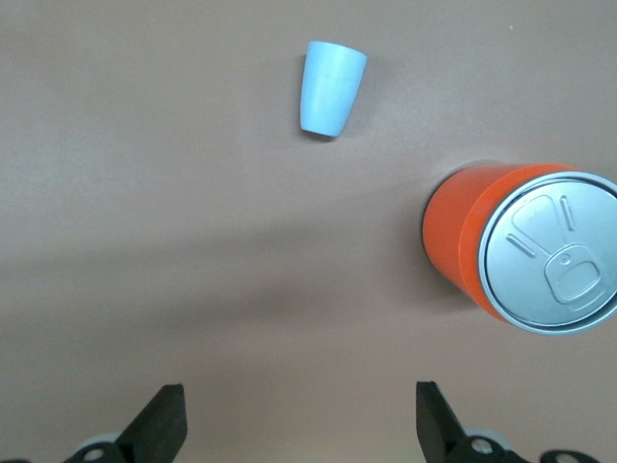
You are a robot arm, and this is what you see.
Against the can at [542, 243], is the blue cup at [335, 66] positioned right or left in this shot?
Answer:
left
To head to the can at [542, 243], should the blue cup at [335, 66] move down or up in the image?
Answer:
down
